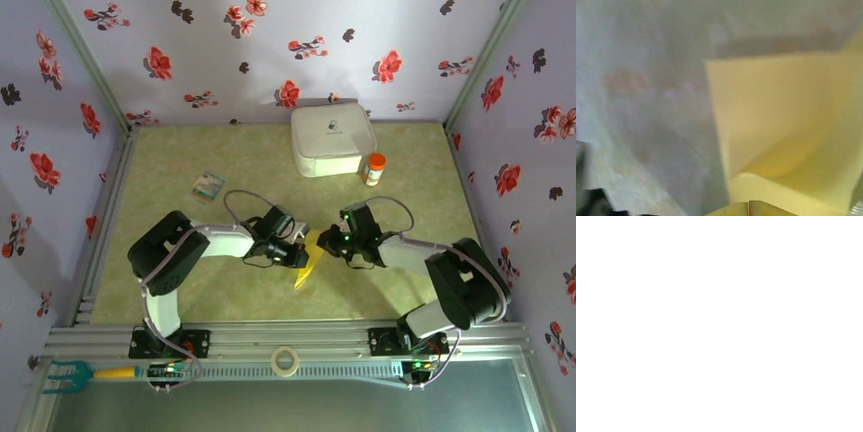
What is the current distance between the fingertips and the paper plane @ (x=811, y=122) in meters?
Roughly 0.040 m.

